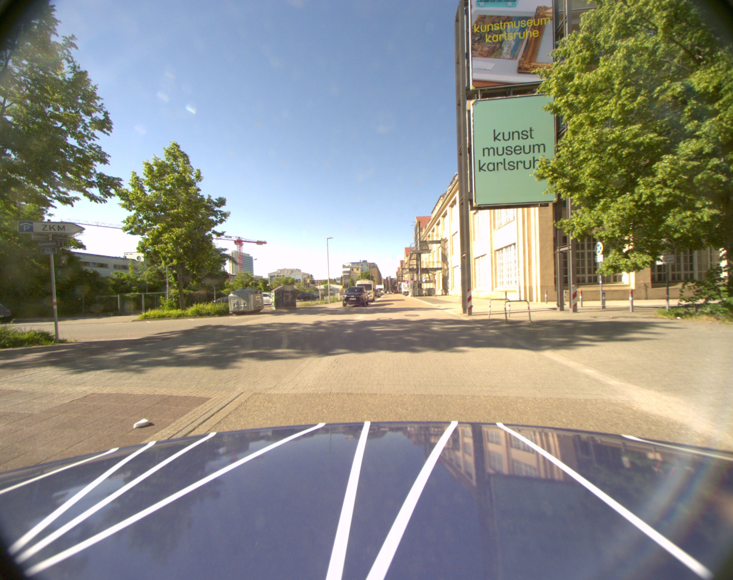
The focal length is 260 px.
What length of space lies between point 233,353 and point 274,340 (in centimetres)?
169

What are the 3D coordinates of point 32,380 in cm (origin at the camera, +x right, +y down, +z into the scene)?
(-622, 161, 477)

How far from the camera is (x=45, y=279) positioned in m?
24.5

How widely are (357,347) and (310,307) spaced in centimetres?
1515

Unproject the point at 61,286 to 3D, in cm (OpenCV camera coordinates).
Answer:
(-3142, -65, 2639)

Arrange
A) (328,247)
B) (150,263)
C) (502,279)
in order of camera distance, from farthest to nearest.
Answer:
(150,263)
(328,247)
(502,279)

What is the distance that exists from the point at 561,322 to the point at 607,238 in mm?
3624

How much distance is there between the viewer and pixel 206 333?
31.6 feet

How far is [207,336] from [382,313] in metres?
9.45

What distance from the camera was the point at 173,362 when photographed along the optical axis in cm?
588

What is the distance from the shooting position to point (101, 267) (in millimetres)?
51733

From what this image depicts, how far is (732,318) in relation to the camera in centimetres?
790

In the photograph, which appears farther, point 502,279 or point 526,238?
point 502,279

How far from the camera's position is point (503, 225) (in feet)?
76.0

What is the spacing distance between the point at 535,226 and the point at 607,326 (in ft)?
37.2

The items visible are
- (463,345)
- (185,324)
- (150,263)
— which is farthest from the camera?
(150,263)

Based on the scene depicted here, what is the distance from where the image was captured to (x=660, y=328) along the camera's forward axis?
826cm

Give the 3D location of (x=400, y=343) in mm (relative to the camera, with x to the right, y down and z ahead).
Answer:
(971, 1505, 7641)

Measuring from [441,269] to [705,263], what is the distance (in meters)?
33.4

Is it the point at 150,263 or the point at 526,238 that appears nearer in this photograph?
the point at 526,238

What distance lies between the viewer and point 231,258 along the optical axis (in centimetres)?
6515

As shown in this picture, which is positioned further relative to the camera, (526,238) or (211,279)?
(211,279)

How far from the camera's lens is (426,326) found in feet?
34.6
